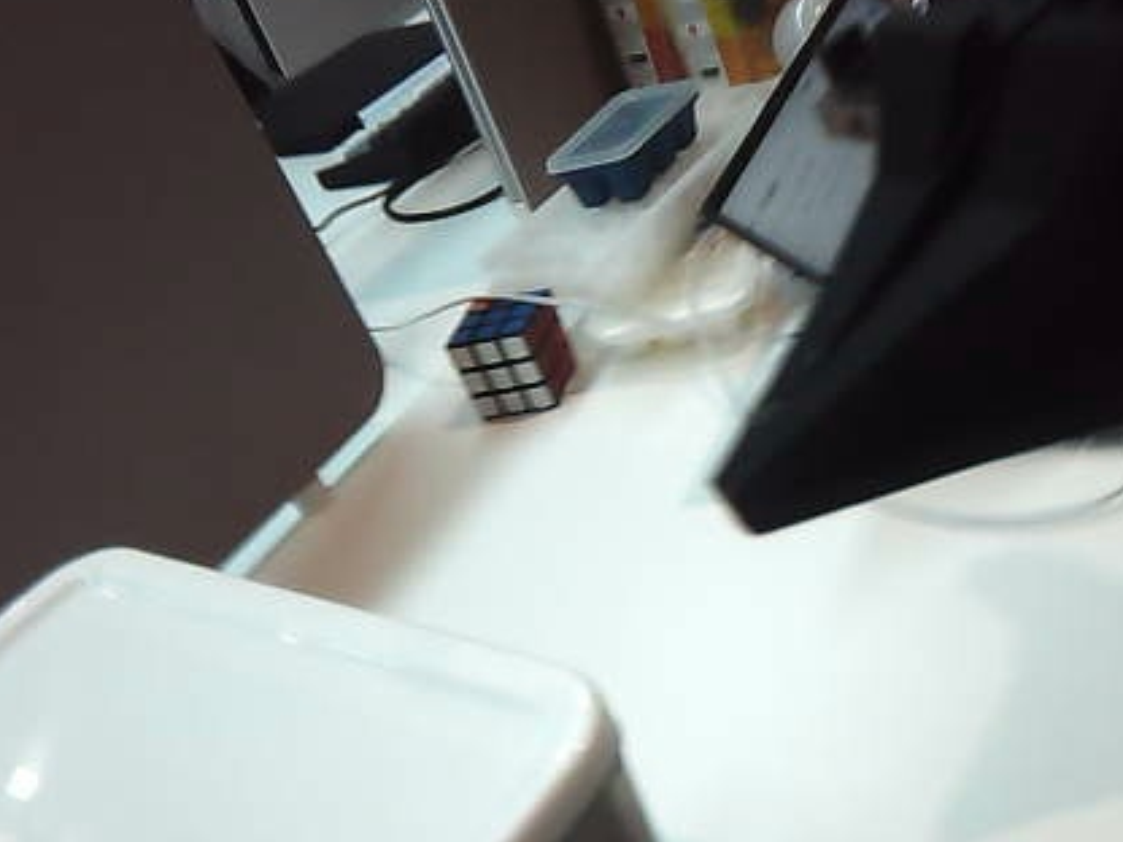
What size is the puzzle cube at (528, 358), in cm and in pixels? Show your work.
Actual size: about 7.6 cm
Opposite edges: (452, 358), (573, 358)
Size in the image = 573 - 452 = 121 px
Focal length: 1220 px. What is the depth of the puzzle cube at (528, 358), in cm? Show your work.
Distance = focal length * actual size / size in the image = 1220 * 7.6 / 121 = 76.6 cm
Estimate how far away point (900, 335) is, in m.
0.17
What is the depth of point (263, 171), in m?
0.70
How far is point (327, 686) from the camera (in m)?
0.23
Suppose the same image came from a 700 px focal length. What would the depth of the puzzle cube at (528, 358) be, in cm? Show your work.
Distance = focal length * actual size / size in the image = 700 * 7.6 / 121 = 44.0 cm
